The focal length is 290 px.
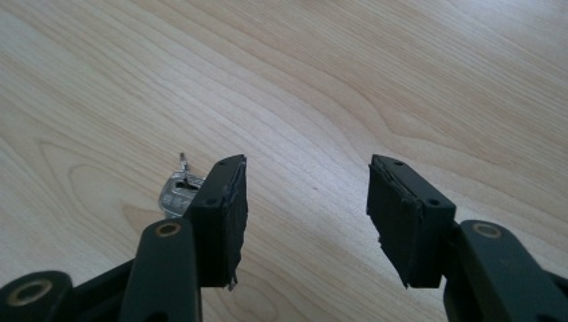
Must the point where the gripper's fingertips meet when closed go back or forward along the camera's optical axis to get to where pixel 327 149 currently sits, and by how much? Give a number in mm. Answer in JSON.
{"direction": "forward", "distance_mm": 56}

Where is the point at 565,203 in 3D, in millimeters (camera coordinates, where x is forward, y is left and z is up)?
(155, -151, -23)

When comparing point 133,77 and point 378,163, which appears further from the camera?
point 133,77

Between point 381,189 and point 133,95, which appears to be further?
point 133,95

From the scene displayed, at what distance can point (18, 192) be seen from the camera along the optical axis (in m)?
0.17

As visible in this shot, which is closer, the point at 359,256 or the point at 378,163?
the point at 378,163

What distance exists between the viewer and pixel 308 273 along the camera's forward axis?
0.491ft

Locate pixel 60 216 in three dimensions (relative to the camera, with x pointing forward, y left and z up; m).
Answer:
(0.162, 0.125, -0.031)

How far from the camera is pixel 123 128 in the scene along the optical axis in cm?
17.7

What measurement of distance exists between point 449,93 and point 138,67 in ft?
0.65

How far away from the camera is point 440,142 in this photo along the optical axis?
0.17 metres

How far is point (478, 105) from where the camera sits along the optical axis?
0.568 ft

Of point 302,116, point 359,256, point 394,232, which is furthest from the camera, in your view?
point 302,116

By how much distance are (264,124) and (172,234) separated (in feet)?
0.38

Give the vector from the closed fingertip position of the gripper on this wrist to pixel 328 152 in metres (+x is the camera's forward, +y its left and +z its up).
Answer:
(0.055, -0.017, 0.011)

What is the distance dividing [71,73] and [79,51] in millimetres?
17

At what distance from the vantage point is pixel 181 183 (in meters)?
0.15

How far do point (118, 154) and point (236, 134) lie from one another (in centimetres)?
7.1

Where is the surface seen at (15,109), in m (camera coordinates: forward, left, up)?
(0.183, 0.170, 0.032)

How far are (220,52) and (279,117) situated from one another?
6.1 centimetres

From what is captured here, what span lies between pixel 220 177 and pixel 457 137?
14.6cm

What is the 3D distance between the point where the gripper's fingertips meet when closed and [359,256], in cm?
6.6

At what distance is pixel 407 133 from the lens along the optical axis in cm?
16.9

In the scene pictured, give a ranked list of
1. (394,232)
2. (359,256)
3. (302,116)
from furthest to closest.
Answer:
(302,116), (359,256), (394,232)

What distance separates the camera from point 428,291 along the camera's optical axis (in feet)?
0.48

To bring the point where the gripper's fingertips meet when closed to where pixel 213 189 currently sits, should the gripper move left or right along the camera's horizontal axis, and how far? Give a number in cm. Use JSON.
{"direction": "left", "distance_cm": 2.8}

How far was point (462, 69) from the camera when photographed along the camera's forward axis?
18.0 cm
